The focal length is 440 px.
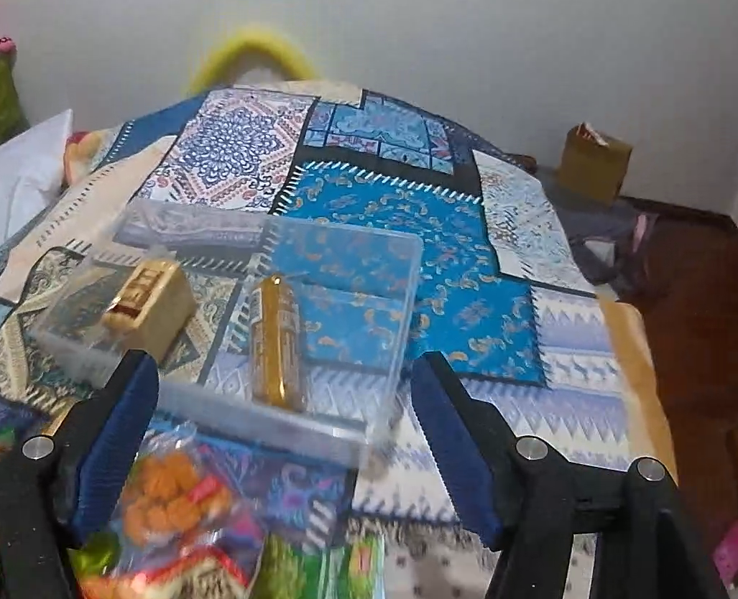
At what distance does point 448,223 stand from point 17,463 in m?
0.45

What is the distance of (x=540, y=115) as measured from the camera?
1332 millimetres

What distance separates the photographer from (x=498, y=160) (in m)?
0.60

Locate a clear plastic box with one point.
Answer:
(389, 277)

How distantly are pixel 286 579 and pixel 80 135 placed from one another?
85.6cm

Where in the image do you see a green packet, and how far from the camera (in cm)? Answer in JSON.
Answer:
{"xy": [317, 579], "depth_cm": 20.6}

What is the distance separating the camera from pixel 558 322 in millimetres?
391

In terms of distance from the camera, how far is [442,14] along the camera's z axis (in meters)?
1.10

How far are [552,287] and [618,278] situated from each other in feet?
3.39

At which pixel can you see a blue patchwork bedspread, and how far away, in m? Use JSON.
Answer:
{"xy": [367, 205], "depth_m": 0.466}

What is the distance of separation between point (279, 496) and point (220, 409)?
0.07 metres

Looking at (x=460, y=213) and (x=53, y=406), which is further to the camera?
(x=460, y=213)

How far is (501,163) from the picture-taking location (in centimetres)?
59.0

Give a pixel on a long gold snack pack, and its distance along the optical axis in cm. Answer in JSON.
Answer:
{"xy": [277, 342], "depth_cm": 30.5}

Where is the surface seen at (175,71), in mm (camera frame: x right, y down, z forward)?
(-617, -752, 1225)

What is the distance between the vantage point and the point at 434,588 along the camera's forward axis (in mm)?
219

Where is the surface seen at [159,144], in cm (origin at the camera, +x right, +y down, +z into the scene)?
(-27.4, -20.4, 51.6)

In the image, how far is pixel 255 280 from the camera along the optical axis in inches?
15.34

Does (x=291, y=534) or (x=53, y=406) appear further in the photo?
(x=53, y=406)

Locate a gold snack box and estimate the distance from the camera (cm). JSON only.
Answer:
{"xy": [148, 302], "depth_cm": 29.8}

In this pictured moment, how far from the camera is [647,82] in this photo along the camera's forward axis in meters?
1.19

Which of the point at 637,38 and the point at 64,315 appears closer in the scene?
the point at 64,315
